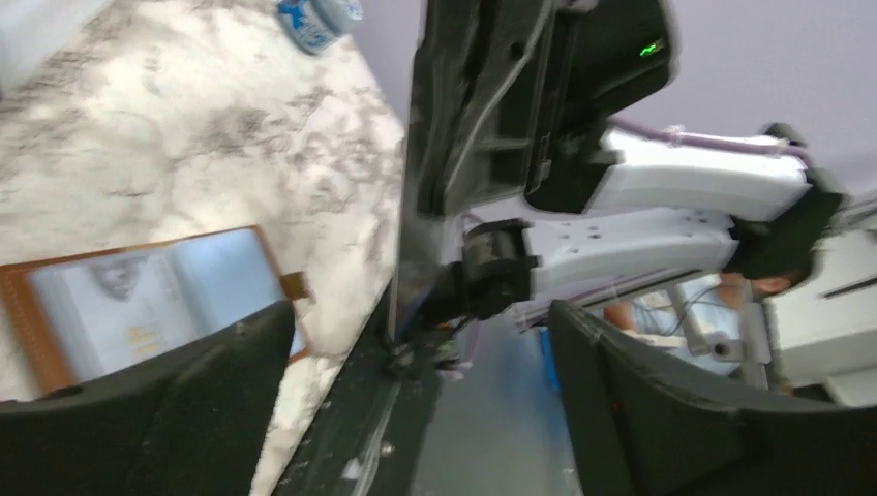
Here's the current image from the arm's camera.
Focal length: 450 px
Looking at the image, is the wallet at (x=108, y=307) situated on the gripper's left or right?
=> left
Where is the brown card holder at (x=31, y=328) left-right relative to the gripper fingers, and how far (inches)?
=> left 6.8 inches
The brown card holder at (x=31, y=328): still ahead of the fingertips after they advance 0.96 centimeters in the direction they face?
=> yep
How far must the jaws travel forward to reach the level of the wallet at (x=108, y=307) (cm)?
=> 4.0 centimeters
